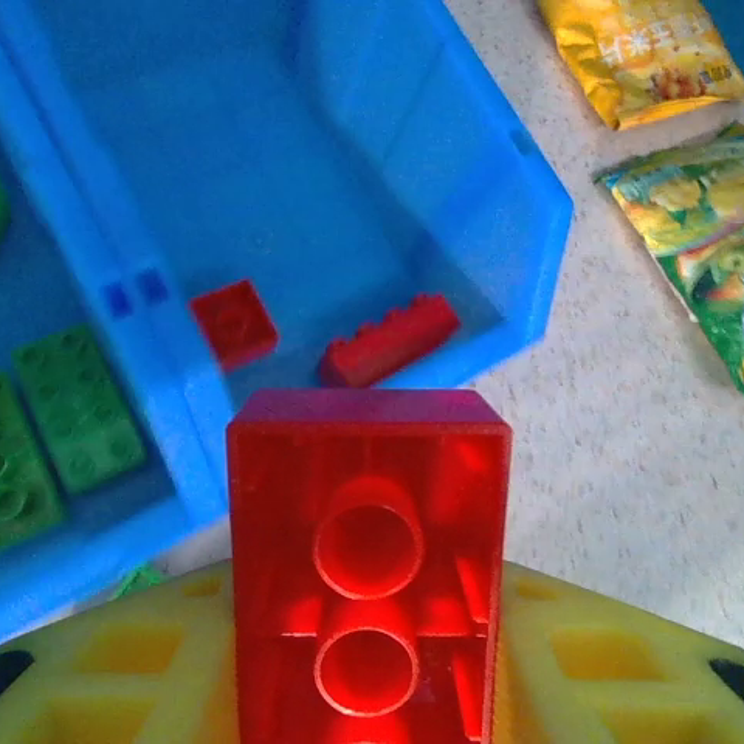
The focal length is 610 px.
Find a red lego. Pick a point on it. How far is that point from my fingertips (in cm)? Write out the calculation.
Where the fingertips would meet: pixel (366, 592), depth ≈ 9.3 cm
Red lego: pixel (369, 492), depth ≈ 6.7 cm
Ahead = object depth − fingertip depth = 6.7 − 9.3 = -2.6 cm
Right of the fingertips ≈ 0.0 cm
Down from the fingertips ≈ -2.1 cm
Total distance = √(ahead² + right² + down²) = √((-2.6)² + 0.0² + (-2.1)²) = 3.3 cm
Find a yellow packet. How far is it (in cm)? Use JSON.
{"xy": [648, 61], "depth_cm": 39.0}
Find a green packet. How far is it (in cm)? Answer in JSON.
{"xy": [738, 236], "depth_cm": 34.8}
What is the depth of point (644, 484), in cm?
32.4
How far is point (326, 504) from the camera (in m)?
0.069
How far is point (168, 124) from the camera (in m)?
0.304
